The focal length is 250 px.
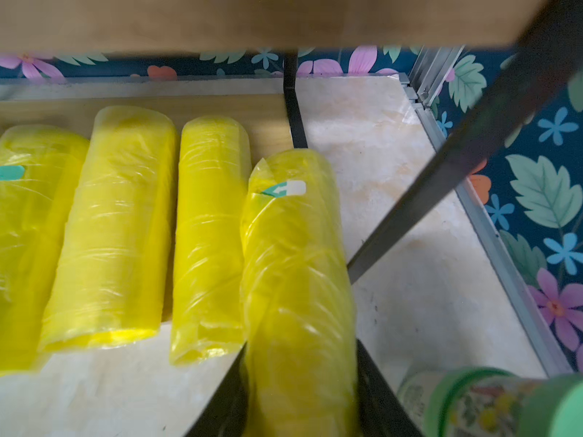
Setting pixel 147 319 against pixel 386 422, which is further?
pixel 147 319

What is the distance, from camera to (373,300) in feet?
0.59

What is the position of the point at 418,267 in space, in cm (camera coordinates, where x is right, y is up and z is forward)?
(10.2, -3.6, 19.4)

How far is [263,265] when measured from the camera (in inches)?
3.72

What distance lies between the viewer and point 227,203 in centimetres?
14.4

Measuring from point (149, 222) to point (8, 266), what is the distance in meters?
0.07

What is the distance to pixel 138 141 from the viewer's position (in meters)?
0.16

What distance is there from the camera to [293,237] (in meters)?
0.10

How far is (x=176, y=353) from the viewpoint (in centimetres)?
11.8

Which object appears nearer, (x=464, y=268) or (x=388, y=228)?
(x=388, y=228)

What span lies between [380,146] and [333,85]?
4.07 inches

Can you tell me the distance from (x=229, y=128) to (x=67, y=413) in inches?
7.29

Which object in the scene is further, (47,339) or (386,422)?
(47,339)

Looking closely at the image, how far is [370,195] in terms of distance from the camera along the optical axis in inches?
8.84

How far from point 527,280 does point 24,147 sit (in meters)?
0.42

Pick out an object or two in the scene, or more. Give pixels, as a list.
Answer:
- yellow roll [294,264]

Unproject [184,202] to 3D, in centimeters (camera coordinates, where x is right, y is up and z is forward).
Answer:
(-6.3, 0.9, 14.5)

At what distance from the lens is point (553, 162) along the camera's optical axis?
20.9 centimetres
